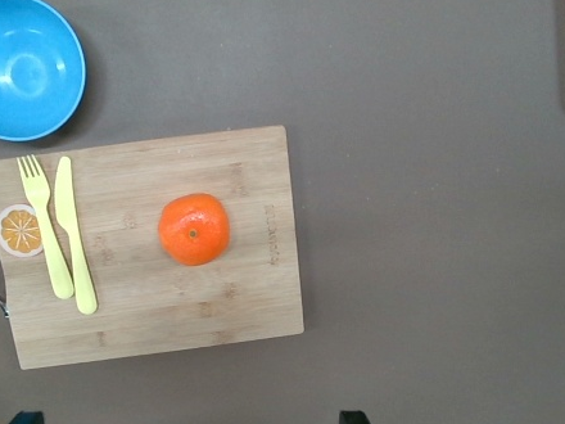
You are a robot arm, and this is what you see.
Operator: The orange at x=193, y=225 width? Roughly is fine. Say it as you would aloud.
Robot: Seven centimetres
Operator: How far is the orange at x=193, y=225 to the cutting board at x=159, y=305? Roughly is fine. Say it as you would aloud.
Robot: Twelve centimetres
Operator: In this picture, how far from the camera is the orange at x=193, y=225? Roughly is fine. Say it as you would aloud.
Robot: Forty-nine centimetres
